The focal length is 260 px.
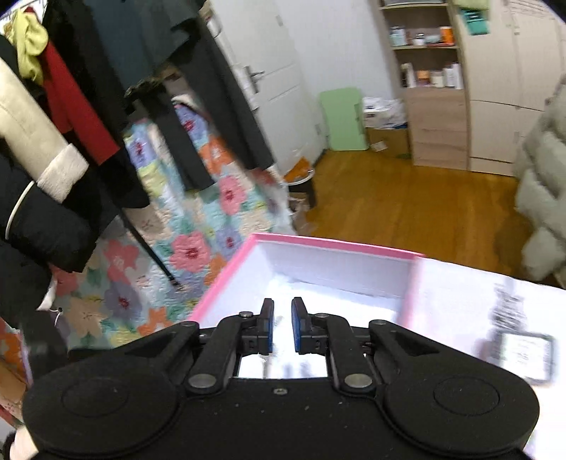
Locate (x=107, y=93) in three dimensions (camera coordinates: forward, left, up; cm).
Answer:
(48.9, 44.0, 38.9)

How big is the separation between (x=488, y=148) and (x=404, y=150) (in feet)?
2.26

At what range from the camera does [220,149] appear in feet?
3.31

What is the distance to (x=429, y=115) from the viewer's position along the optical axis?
140.3 cm

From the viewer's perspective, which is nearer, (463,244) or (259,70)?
(463,244)

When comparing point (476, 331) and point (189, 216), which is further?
point (189, 216)

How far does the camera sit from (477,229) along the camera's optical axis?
1.14 meters

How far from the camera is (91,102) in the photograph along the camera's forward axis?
1.498ft

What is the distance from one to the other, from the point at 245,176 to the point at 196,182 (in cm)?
25.0

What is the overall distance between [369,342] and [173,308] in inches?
38.14

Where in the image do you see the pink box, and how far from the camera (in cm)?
(226, 279), 29.9 cm

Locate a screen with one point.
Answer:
[523, 354]

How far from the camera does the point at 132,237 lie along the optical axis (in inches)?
30.25

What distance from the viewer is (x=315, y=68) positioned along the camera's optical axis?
1.84 metres

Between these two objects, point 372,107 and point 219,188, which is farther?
point 372,107

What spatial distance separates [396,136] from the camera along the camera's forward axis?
5.711 feet

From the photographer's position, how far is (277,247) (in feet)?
1.07

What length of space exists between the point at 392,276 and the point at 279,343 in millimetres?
163

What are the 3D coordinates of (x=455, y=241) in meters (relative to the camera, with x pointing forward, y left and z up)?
(1.153, -0.917, 0.021)
